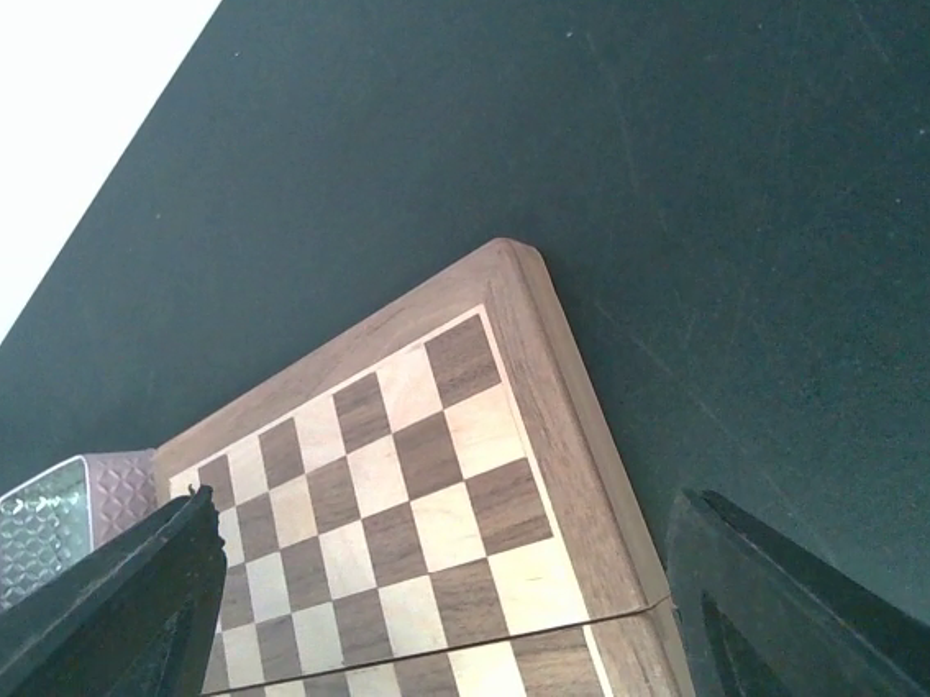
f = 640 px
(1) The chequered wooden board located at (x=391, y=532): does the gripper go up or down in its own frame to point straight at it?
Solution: Shift down.
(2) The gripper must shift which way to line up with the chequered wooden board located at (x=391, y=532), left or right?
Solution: The chequered wooden board located at (x=391, y=532)? left.
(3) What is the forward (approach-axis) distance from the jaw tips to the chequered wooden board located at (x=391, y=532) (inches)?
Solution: About 5.2in along the axis.
